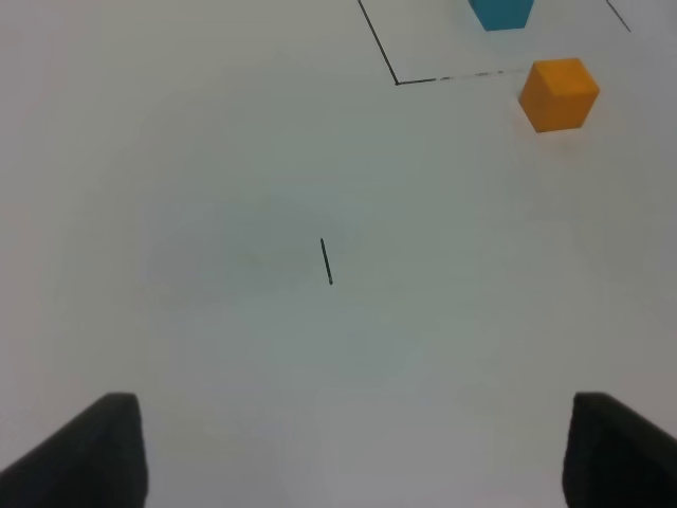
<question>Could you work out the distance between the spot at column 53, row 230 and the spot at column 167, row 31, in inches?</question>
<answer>About 8.8 in.</answer>
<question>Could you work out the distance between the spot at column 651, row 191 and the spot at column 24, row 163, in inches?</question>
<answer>About 18.2 in.</answer>
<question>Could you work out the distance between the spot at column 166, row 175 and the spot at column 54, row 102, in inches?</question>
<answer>About 4.7 in.</answer>
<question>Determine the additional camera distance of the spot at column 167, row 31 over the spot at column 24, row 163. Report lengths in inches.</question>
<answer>About 3.8 in.</answer>
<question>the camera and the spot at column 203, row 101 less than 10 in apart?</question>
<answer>No.</answer>
